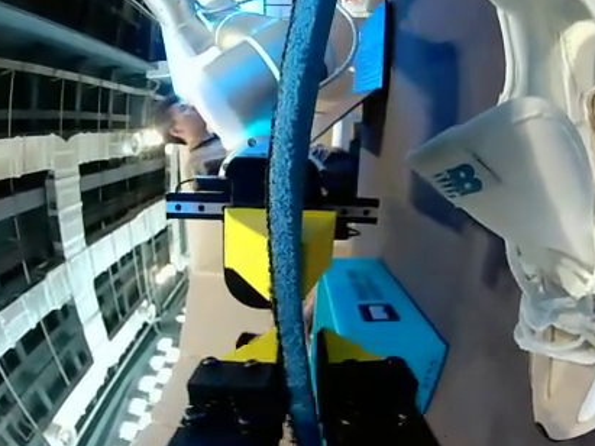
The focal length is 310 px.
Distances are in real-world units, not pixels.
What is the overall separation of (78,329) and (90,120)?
3.791 meters

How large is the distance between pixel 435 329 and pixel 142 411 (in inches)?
260.23

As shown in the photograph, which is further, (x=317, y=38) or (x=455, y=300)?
(x=455, y=300)

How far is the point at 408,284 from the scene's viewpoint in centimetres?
49.8

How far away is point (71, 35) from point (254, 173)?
5.131m

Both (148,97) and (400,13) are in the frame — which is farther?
(148,97)

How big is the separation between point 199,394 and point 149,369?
23.374 feet

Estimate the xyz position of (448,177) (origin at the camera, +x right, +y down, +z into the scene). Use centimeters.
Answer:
(5.2, -1.5, 9.5)

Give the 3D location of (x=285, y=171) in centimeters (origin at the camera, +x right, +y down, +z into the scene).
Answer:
(-0.2, -1.0, 6.2)

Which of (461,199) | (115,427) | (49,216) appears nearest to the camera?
(461,199)

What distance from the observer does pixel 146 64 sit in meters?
5.062

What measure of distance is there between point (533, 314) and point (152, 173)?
7.593 metres

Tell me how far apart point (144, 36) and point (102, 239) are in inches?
163.77

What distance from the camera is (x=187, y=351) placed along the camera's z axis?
2.319 meters

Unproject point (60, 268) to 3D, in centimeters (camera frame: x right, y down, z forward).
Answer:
(-369.1, 74.4, 367.6)

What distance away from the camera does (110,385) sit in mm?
4860

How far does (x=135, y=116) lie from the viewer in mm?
5749

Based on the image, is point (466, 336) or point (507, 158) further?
point (466, 336)

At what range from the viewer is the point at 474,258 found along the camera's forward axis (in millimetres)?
307

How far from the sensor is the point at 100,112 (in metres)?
4.726

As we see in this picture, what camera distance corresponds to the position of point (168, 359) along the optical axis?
5848 millimetres

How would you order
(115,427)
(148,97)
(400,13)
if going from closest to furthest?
(400,13), (115,427), (148,97)

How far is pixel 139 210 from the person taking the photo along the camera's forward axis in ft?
19.741
